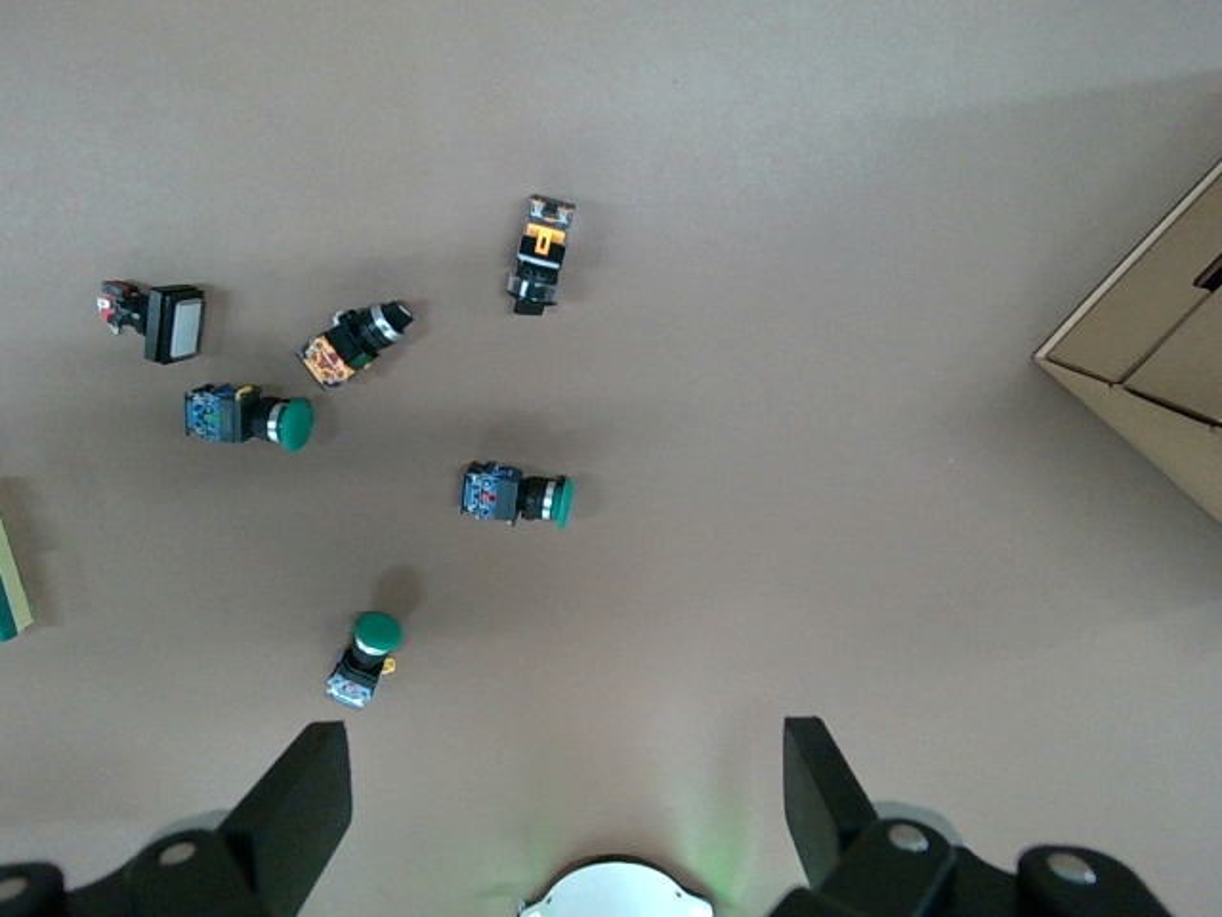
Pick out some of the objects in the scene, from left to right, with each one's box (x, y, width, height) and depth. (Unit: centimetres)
small toy robot: [97, 281, 107, 84], 48.5 cm
small toy robot: [185, 384, 128, 69], 51.1 cm
small toy robot: [298, 300, 116, 90], 49.5 cm
small toy robot: [327, 611, 76, 98], 59.2 cm
small toy robot: [462, 462, 111, 67], 53.4 cm
small toy robot: [508, 195, 67, 120], 46.9 cm
brown cardboard box: [1035, 162, 187, 360], 44.4 cm

